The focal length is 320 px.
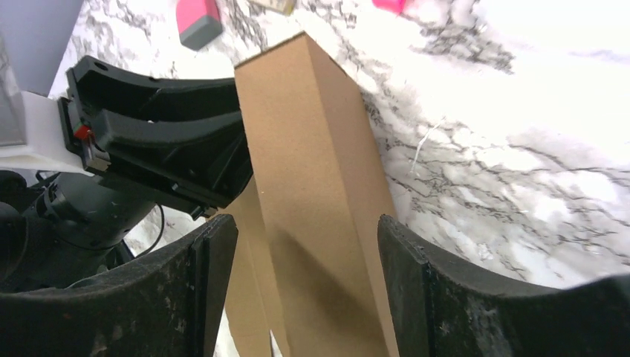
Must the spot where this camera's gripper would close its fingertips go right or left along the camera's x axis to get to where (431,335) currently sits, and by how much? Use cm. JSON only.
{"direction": "right", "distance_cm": 3.4}

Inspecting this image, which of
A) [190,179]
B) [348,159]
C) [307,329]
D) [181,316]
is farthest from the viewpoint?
[190,179]

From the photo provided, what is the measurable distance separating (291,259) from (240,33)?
251 mm

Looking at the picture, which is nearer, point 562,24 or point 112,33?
point 562,24

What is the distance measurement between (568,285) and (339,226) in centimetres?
14.6

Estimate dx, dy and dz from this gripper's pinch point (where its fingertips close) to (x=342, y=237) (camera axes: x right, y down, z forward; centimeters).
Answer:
(1.7, 0.8, 0.4)

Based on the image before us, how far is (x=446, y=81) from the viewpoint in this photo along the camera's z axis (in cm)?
22.3

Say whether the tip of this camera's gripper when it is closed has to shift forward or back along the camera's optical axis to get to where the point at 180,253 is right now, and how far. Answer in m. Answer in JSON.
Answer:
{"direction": "back", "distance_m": 0.054}

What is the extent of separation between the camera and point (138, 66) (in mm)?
402

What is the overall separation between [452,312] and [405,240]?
0.041 meters

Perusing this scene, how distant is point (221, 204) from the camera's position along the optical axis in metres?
0.231

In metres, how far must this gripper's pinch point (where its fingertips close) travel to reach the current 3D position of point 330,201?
0.018

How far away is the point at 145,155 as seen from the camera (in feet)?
0.580

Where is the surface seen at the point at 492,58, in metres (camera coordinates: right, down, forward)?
(0.115, -0.080, 0.210)

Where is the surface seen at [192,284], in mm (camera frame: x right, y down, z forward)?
(-39, 32, 99)

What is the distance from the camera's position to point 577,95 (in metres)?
0.187

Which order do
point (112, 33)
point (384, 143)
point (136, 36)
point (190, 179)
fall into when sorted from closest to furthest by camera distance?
point (190, 179) → point (384, 143) → point (136, 36) → point (112, 33)

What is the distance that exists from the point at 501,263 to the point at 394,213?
0.074 metres

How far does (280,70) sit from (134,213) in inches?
5.23

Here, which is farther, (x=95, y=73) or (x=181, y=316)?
(x=95, y=73)

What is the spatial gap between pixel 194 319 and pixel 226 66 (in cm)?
28.2

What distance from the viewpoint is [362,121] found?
234mm

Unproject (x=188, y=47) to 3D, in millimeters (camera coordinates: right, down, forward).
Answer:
(-137, -141, 340)

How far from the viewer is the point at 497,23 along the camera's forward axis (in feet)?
0.685

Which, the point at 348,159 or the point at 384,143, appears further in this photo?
the point at 384,143

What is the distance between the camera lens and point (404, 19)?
0.784 ft

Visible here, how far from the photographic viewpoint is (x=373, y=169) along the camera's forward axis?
218 millimetres
